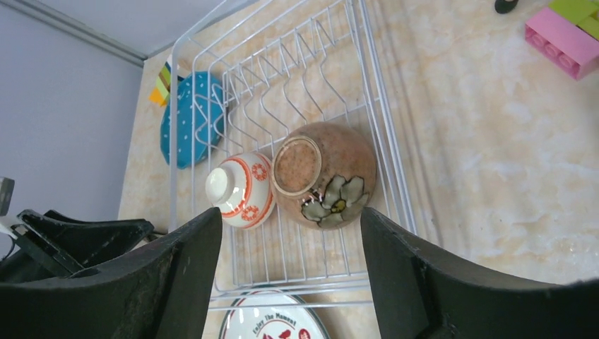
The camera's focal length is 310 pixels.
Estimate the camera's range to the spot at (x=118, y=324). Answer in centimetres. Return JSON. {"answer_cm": 6.2}
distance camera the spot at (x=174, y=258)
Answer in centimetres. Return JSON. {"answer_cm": 8.9}
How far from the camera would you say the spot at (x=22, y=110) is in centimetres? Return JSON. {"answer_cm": 65.6}
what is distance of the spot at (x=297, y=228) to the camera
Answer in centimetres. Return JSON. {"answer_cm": 42.0}
